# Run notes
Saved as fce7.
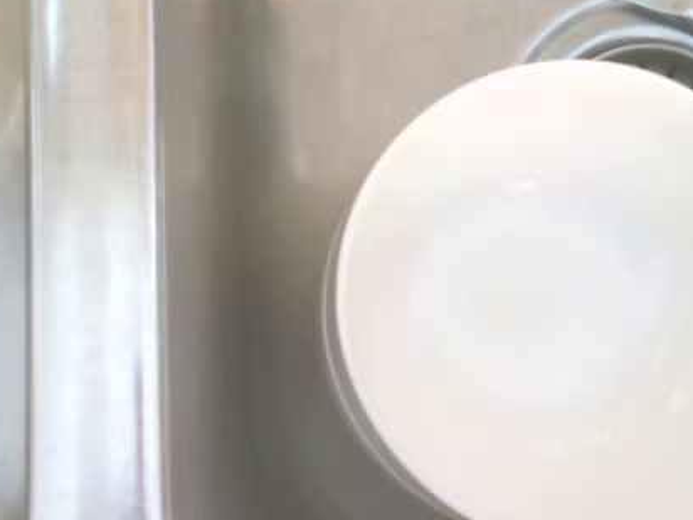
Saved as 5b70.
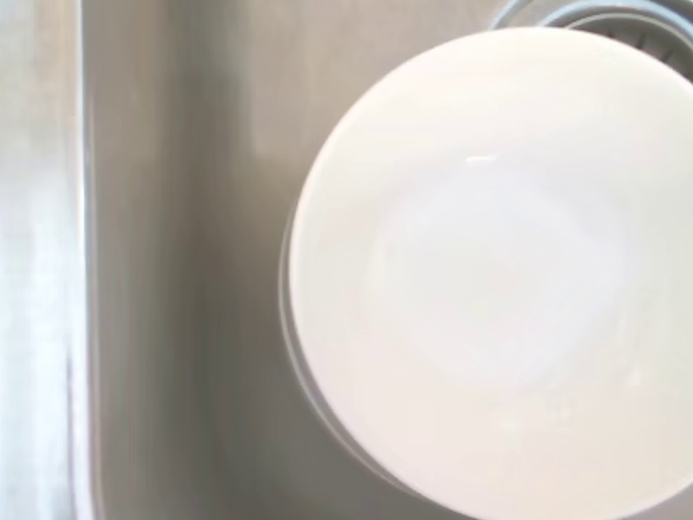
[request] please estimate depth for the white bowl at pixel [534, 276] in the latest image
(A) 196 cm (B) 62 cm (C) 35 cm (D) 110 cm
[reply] C
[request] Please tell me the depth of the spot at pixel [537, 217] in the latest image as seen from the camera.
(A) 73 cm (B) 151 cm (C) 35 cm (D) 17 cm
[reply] C
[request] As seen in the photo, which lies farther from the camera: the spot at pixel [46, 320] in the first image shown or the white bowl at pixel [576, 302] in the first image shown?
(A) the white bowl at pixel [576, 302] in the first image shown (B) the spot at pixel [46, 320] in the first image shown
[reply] A
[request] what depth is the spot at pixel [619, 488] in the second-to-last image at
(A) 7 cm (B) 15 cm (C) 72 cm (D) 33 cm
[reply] D
